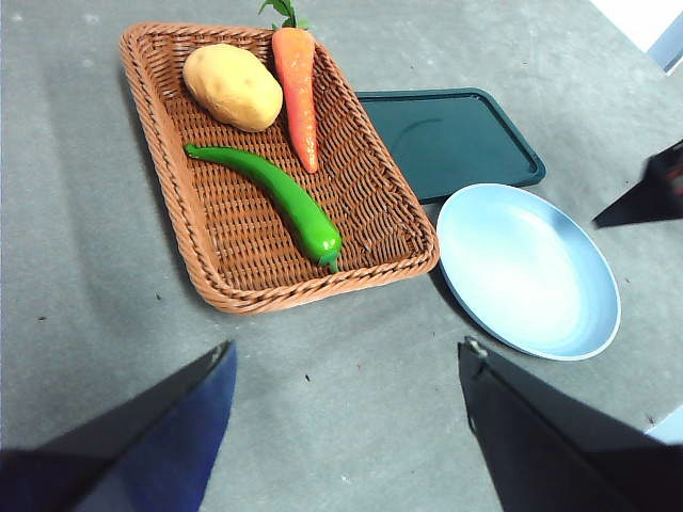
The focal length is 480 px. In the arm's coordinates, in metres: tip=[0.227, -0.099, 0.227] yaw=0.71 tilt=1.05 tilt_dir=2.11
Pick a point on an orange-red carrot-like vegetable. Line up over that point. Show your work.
Orange-red carrot-like vegetable: at (292, 43)
Going straight down, the gripper lands: below the image
Offset right in the image: about -0.019 m
Offset up in the image: about 0.380 m
Image right, in the arm's axes = (cos(yaw), sin(yaw)) = (cos(0.71), sin(0.71)) = (0.758, 0.652)
Image up, in the arm's axes = (-sin(yaw), cos(yaw)) = (-0.652, 0.758)
Move = offset right * image right + offset up * image up = -0.019 * (0.758, 0.652) + 0.380 * (-0.652, 0.758) = (-0.262, 0.276) m
New position = tip + move = (0.227, -0.099) + (-0.262, 0.276) = (-0.035, 0.177) m
Length of the move = sqrt((-0.262)^2 + 0.276^2) = 0.381 m
Lined up before the move (within 0.02 m)? 0.381 >= 0.02, so no
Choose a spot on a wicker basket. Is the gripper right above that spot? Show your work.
Wicker basket: at (248, 267)
Going straight down, the gripper lands: below the image
Offset right in the image: about -0.025 m
Offset up in the image: about 0.168 m
Image right, in the arm's axes = (cos(yaw), sin(yaw)) = (cos(0.71), sin(0.71)) = (0.758, 0.652)
Image up, in the arm's axes = (-sin(yaw), cos(yaw)) = (-0.652, 0.758)
Move = offset right * image right + offset up * image up = -0.025 * (0.758, 0.652) + 0.168 * (-0.652, 0.758) = (-0.128, 0.111) m
New position = tip + move = (0.227, -0.099) + (-0.128, 0.111) = (0.099, 0.012) m
Length of the move = sqrt((-0.128)^2 + 0.111^2) = 0.169 m
Lined up (within 0.02 m)? 0.169 >= 0.02, so no
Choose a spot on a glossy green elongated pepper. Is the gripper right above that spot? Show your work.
Glossy green elongated pepper: at (318, 237)
Going straight down, the gripper lands: below the image
Offset right in the image: about 0.024 m
Offset up in the image: about 0.185 m
Image right, in the arm's axes = (cos(yaw), sin(yaw)) = (cos(0.71), sin(0.71)) = (0.758, 0.652)
Image up, in the arm's axes = (-sin(yaw), cos(yaw)) = (-0.652, 0.758)
Move = offset right * image right + offset up * image up = 0.024 * (0.758, 0.652) + 0.185 * (-0.652, 0.758) = (-0.102, 0.156) m
New position = tip + move = (0.227, -0.099) + (-0.102, 0.156) = (0.125, 0.057) m
Length of the move = sqrt((-0.102)^2 + 0.156^2) = 0.186 m
Lined up (within 0.02 m)? 0.186 >= 0.02, so no
